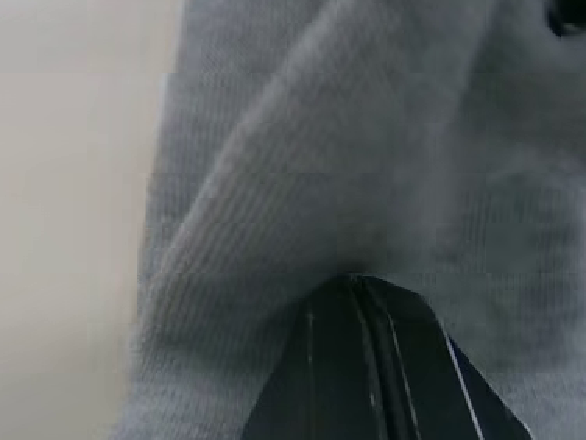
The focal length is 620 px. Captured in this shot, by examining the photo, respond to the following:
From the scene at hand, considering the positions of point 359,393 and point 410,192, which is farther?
point 410,192

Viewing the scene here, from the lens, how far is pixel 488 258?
10.1 cm

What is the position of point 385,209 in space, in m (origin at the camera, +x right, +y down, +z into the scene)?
(0.013, -0.001, 0.089)

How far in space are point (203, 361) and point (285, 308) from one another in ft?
0.046

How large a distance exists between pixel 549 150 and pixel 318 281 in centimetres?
4.6

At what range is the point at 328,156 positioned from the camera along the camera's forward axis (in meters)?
0.079

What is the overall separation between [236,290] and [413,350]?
0.027 metres

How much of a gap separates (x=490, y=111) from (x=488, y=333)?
0.114 feet

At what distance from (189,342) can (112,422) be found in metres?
0.015

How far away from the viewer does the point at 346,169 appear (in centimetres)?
8.1

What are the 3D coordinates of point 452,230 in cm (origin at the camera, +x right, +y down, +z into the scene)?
(2.6, 0.2, 10.1)

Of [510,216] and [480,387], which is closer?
[480,387]

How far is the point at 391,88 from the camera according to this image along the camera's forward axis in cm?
7.6

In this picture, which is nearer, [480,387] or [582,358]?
[480,387]

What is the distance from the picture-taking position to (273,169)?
7.8 cm

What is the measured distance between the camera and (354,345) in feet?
0.230

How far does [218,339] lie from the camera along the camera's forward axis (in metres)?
0.086

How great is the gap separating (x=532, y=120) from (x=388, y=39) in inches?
1.48

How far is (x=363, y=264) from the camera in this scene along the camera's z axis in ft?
0.298

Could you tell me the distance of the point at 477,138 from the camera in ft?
0.321

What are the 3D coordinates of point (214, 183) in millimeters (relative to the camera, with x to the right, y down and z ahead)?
(-11, -5, 82)
